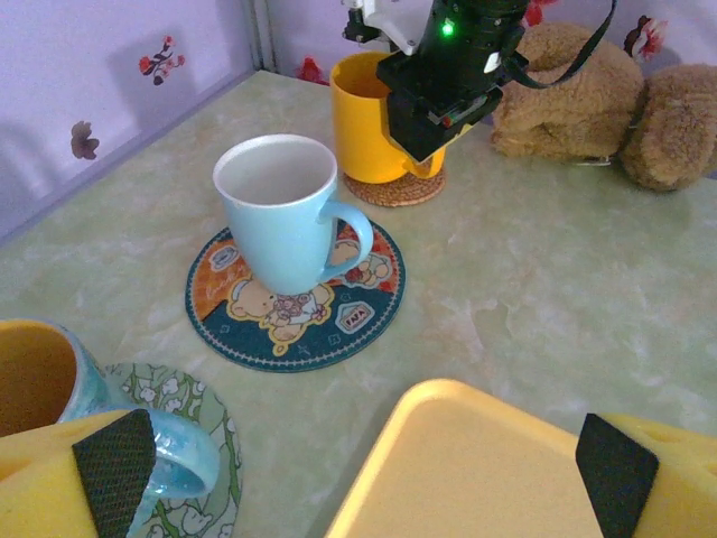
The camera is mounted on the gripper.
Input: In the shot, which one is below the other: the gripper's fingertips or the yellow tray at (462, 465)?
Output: the yellow tray at (462, 465)
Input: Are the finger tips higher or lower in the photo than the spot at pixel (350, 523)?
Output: higher
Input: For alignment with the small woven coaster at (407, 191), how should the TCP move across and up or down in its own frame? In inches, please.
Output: right 1.6 inches / down 2.9 inches
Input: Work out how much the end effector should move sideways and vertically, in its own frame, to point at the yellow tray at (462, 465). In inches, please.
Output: right 2.3 inches / down 6.3 inches
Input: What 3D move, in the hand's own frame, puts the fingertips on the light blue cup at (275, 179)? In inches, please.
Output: left 2.8 inches / down 1.3 inches / forward 10.2 inches
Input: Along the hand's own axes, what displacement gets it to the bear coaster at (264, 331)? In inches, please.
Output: left 3.0 inches / down 5.2 inches / forward 7.8 inches
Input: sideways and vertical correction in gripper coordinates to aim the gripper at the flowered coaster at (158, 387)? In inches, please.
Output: left 5.6 inches / down 5.8 inches
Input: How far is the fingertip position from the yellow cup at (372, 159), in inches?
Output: 12.9 inches
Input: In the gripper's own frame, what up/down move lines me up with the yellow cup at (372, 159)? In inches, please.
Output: down 1.4 inches
